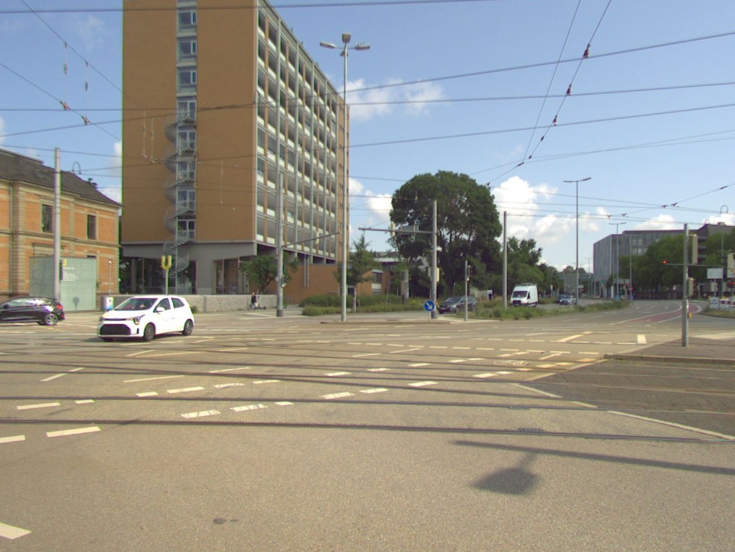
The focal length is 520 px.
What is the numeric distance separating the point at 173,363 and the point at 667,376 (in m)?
10.4

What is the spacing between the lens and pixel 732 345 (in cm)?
1438

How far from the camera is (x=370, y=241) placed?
46.6 metres

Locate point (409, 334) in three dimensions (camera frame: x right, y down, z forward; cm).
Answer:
(165, 221, 2025)

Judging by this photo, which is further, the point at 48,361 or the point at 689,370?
the point at 48,361

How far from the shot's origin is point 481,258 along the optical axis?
7422 cm

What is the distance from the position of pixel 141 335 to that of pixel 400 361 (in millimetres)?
8892

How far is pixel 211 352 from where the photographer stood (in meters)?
14.3

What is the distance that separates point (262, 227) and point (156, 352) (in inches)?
1999

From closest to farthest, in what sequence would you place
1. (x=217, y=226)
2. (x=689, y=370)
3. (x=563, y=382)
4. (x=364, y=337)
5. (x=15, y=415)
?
(x=15, y=415), (x=563, y=382), (x=689, y=370), (x=364, y=337), (x=217, y=226)

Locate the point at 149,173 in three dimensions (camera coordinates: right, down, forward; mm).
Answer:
(-26955, -12329, 67048)

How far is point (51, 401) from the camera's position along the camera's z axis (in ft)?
25.6

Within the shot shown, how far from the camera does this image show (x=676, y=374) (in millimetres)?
10167

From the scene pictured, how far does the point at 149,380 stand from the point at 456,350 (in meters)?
8.06

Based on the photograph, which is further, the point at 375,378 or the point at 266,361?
the point at 266,361

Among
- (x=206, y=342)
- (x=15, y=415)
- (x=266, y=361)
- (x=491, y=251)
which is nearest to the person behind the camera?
(x=15, y=415)

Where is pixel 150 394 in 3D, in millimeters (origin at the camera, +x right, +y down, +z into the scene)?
(-3350, 1791, 8288)

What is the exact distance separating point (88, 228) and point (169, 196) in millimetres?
13816

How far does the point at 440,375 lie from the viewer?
1007 cm

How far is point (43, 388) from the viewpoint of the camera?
8962mm

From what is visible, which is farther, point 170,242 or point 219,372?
point 170,242

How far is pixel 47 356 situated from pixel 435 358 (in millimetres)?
9657

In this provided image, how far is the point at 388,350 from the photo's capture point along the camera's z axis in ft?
48.1
